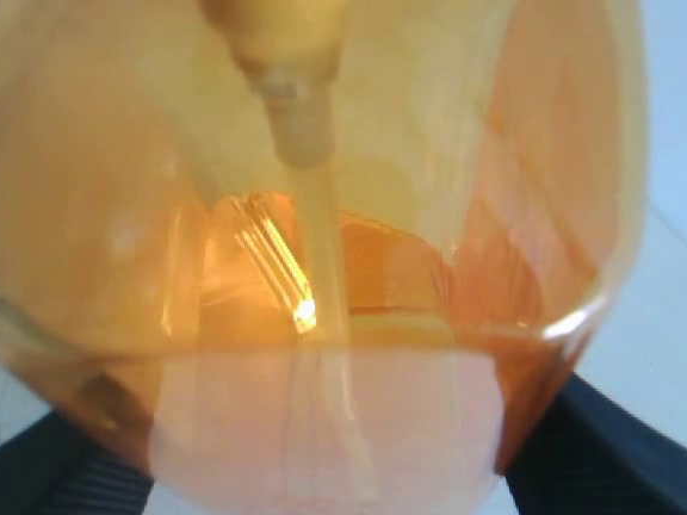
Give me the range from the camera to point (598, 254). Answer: 381 millimetres
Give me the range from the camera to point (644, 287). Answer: 406 millimetres
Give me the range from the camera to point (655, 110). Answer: 386 millimetres
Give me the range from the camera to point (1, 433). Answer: 196 millimetres
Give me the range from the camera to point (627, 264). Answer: 389 millimetres
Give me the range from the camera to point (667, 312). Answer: 410 millimetres
